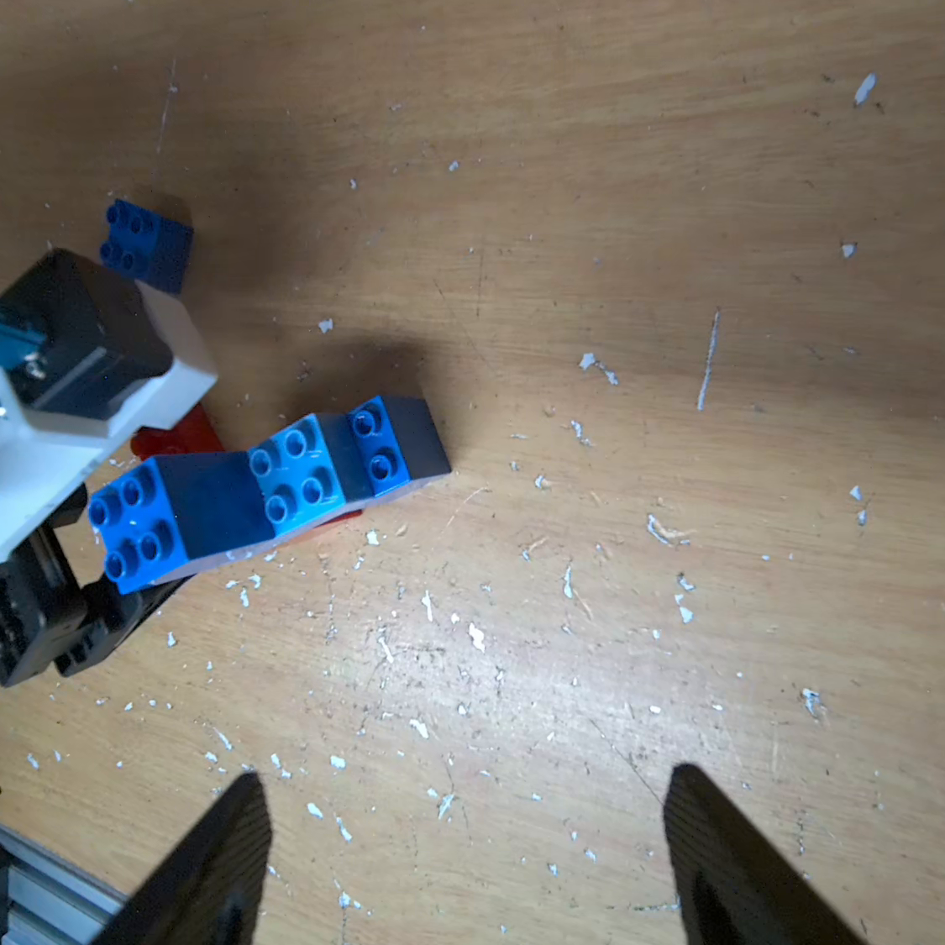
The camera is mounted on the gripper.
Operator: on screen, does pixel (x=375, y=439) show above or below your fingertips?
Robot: Pixel (x=375, y=439) appears above the fingertips in the image.
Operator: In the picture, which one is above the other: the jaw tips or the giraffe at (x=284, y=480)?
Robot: The giraffe at (x=284, y=480) appears above the jaw tips in the picture.
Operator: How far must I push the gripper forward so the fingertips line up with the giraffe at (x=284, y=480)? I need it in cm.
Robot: 11.2 cm more.
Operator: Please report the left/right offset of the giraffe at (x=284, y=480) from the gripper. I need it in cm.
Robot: 6.0 cm left, roughly.
